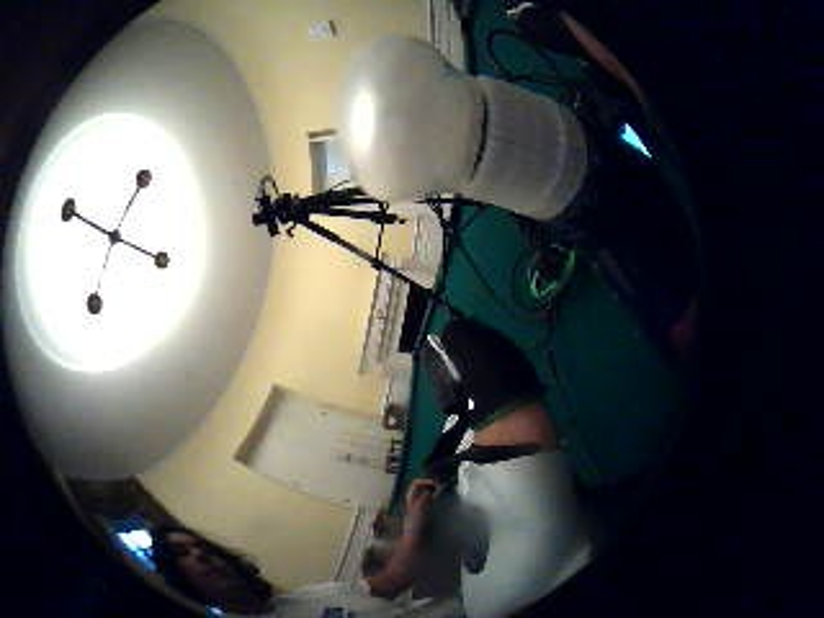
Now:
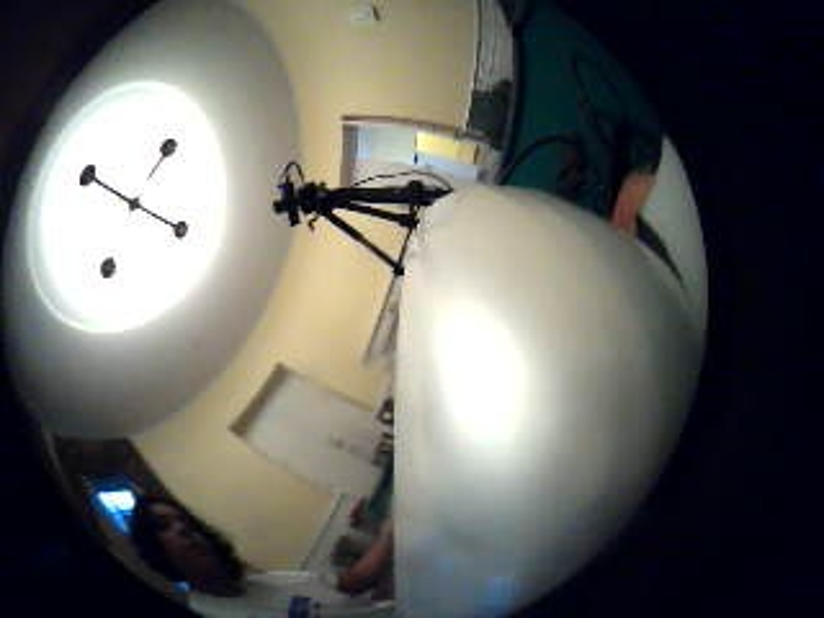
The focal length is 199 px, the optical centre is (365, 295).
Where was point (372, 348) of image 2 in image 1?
[365, 356]
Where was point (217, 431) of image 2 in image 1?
[222, 461]
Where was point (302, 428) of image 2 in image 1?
[307, 447]
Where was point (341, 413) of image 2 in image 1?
[344, 426]
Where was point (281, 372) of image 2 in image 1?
[278, 394]
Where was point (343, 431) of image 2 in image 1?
[349, 444]
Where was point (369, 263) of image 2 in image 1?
[351, 273]
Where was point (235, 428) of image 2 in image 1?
[239, 456]
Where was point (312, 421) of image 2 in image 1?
[317, 438]
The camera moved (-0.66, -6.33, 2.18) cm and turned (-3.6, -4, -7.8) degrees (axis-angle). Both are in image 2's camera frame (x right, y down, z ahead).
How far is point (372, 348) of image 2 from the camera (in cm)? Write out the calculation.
In image 1: (365, 356)
Lens distortion: small
Without the rotation = (365, 356) rotated by (3.6, 4, 7.8) degrees = (371, 343)
Shift in y = 343 − 348 = -5 px, too small to triangulate
Depth ≈ 324.6 cm
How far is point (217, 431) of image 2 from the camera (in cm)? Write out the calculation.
In image 1: (222, 461)
Lens distortion: too large to triangulate
Depth ≈ 212.0 cm
